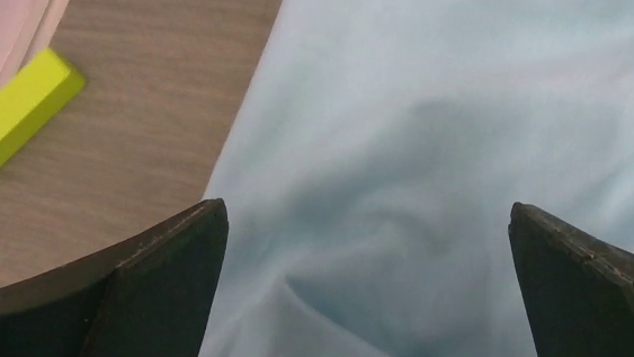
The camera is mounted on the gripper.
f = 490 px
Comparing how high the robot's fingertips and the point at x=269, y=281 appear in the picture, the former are higher.
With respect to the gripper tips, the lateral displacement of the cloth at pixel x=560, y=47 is 8.3 cm right.
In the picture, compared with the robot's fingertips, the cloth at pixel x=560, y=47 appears higher.
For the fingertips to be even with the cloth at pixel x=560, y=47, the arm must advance 8.9 cm.
